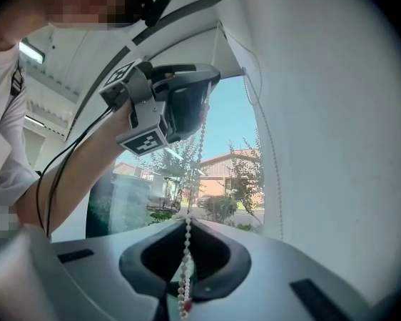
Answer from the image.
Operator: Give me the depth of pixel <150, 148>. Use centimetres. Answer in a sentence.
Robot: Relative to the camera, pixel <150, 148> sits at a depth of 14.6 centimeters.
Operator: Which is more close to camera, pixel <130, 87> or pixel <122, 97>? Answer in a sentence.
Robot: Of pixel <130, 87> and pixel <122, 97>, nearest the camera position is pixel <130, 87>.
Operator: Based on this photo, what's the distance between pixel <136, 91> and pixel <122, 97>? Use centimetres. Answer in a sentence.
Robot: distance from pixel <136, 91> to pixel <122, 97> is roughly 5.8 centimeters
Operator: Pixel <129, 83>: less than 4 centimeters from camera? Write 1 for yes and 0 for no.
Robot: 0
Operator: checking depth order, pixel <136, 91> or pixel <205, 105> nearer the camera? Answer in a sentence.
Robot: Checking pixel <136, 91> against pixel <205, 105>, the one with less depth is pixel <136, 91>.
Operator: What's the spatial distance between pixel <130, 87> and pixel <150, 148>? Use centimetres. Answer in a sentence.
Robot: distance from pixel <130, 87> to pixel <150, 148> is roughly 8.8 centimeters
